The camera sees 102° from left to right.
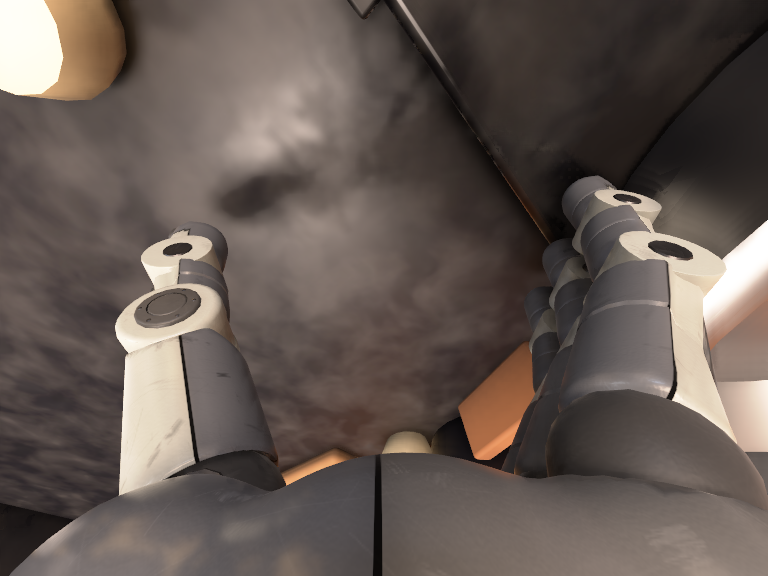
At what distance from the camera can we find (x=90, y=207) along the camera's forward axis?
17.8 centimetres

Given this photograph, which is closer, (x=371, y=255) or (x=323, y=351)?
(x=371, y=255)

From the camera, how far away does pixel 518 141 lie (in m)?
0.140

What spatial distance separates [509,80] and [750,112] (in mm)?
75

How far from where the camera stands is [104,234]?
0.619ft

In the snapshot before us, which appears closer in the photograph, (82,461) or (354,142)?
(354,142)

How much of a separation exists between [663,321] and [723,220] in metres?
0.058

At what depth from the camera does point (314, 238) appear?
18.9cm

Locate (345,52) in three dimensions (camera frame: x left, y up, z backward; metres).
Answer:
(0.017, 0.102, -0.134)

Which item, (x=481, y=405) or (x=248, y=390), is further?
(x=481, y=405)

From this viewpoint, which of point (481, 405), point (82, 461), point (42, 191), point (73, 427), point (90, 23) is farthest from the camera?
point (82, 461)

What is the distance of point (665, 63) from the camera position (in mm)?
123

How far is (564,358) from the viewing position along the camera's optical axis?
9.6 cm

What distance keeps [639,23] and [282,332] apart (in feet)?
0.825

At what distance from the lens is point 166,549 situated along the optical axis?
34mm

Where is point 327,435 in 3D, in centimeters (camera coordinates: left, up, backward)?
(6.1, -16.0, -33.4)

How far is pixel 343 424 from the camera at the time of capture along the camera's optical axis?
1.051 ft

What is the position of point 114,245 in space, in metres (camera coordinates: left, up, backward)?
(0.169, 0.027, -0.193)

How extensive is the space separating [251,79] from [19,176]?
145 mm

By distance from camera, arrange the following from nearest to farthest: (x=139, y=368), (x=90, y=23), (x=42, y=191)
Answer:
(x=139, y=368) < (x=90, y=23) < (x=42, y=191)

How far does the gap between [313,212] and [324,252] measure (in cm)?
2.7

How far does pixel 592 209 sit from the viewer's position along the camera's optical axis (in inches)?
4.53
